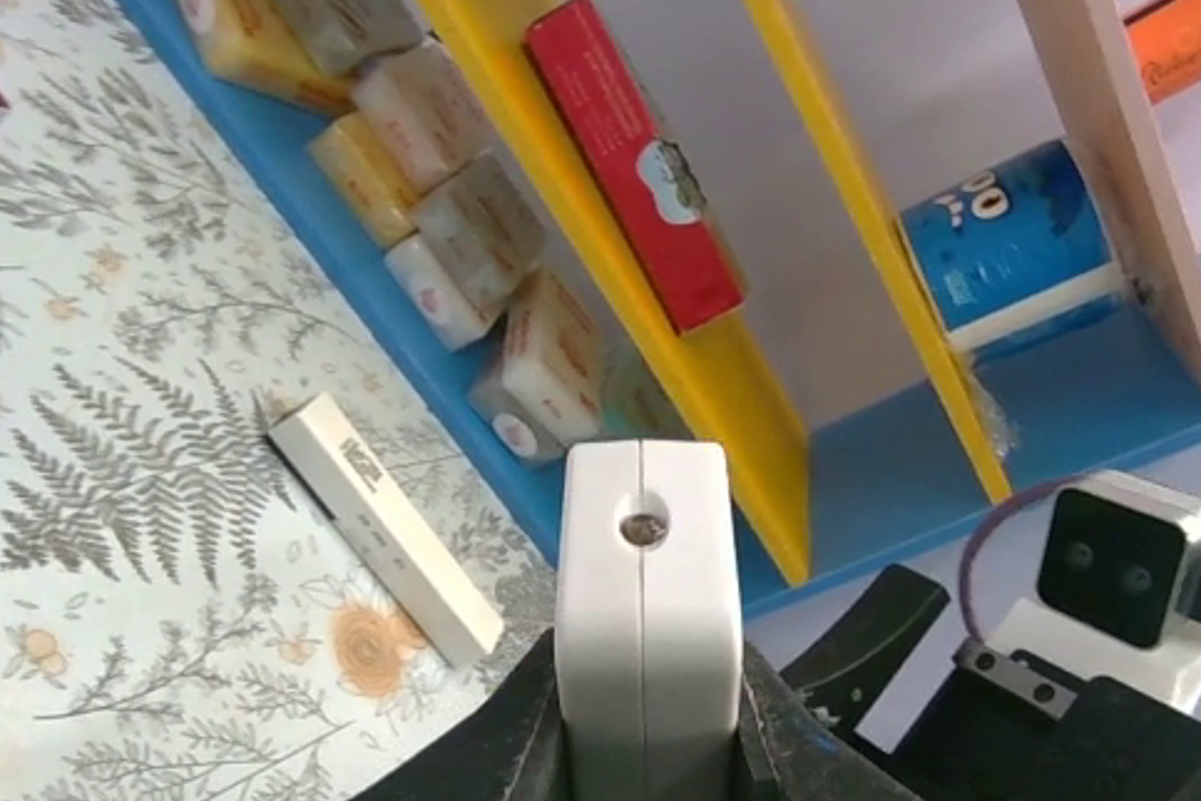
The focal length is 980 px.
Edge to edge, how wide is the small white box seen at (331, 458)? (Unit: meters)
0.036

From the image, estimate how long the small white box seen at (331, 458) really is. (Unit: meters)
0.149

